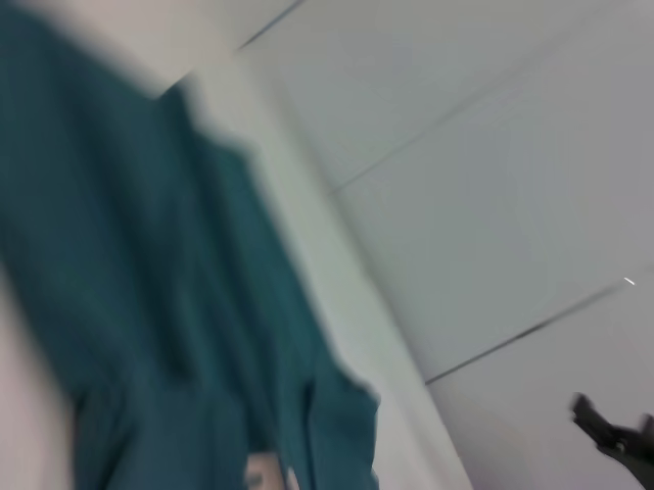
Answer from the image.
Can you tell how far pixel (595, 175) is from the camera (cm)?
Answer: The camera is 95.3 cm from pixel (595, 175).
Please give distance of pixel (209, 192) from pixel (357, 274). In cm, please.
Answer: They're about 44.5 cm apart.
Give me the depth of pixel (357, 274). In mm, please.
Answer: I'd estimate 1014 mm.
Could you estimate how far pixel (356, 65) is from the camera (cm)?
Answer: Close to 118.5 cm.
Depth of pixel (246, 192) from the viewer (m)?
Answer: Close to 0.741 m.
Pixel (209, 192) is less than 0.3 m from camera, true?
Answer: no
